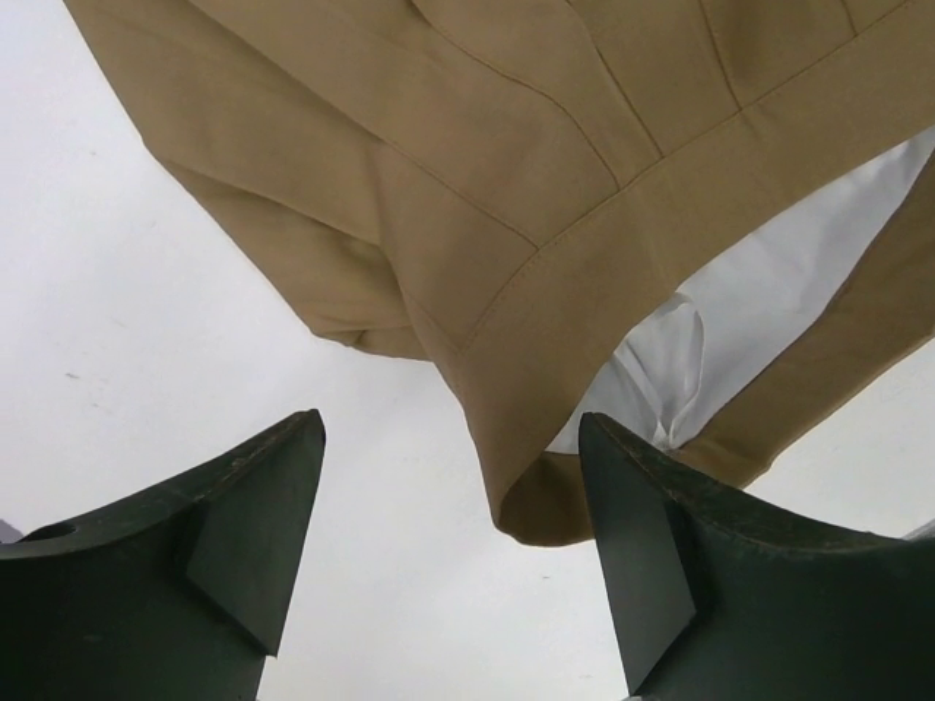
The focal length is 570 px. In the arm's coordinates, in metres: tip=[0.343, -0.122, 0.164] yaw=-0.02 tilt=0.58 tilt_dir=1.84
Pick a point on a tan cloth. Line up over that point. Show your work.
Tan cloth: pixel (472, 186)
Going straight down, the gripper lands at: (495, 320)
Error right in the image ~ -0.014 m
Error up in the image ~ 0.052 m
Image right, in the arm's axes = (cos(yaw), sin(yaw)) = (cos(-0.02), sin(-0.02)) = (1.000, -0.020)
Image up, in the arm's axes = (-sin(yaw), cos(yaw)) = (0.020, 1.000)
Move = error right * image right + error up * image up = -0.014 * (1.000, -0.020) + 0.052 * (0.020, 1.000) = (-0.013, 0.052) m
Target = tip + move = (0.343, -0.122) + (-0.013, 0.052) = (0.330, -0.070) m
Length of the move = sqrt((-0.013)**2 + 0.052**2) = 0.054 m
Already lined up (within 0.02 m)? 0.054 >= 0.02, so no
